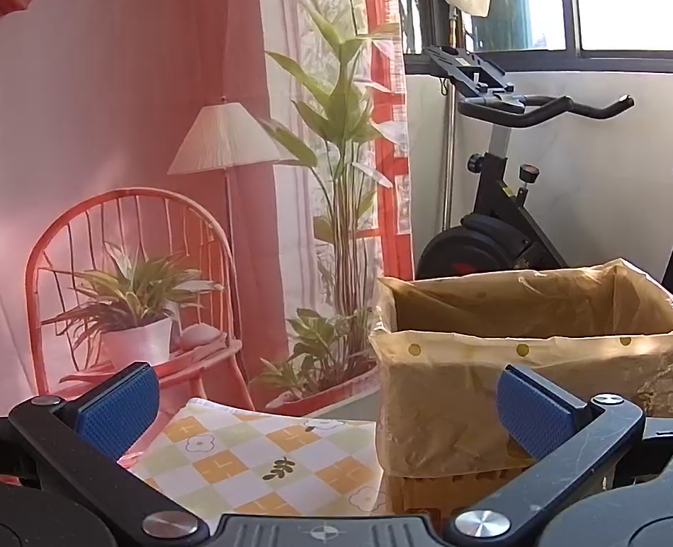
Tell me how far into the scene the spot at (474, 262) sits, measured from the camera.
147.5 cm
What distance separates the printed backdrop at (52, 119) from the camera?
73.8 cm
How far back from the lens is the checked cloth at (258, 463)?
63.1 cm
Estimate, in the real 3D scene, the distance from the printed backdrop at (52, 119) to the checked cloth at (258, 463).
61.2 cm
